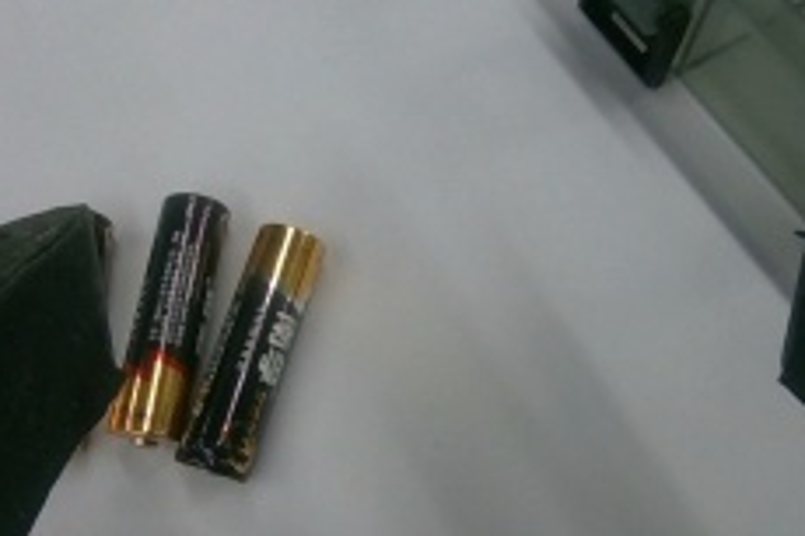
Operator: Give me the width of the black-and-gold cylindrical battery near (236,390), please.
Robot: 1.3 centimeters.
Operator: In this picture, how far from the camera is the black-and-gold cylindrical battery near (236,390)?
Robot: 14.0 centimeters.
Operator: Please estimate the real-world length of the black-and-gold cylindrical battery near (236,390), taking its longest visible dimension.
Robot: 4.8 centimeters.
